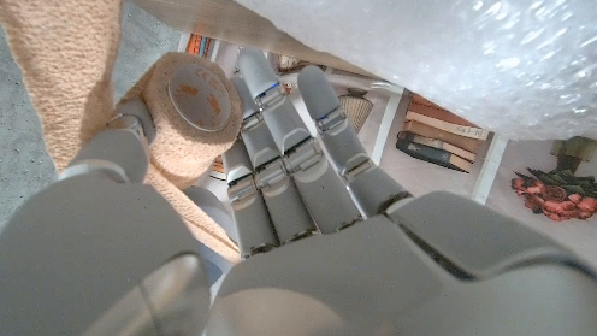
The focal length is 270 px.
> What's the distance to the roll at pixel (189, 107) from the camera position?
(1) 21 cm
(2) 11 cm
(2)
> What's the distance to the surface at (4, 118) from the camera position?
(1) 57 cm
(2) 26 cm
(1)
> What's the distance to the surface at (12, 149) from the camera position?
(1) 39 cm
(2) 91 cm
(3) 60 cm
(3)
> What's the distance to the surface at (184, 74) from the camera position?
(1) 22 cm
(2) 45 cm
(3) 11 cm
(3)
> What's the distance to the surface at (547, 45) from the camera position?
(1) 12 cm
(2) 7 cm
(1)
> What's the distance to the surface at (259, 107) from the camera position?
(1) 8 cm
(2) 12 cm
(2)
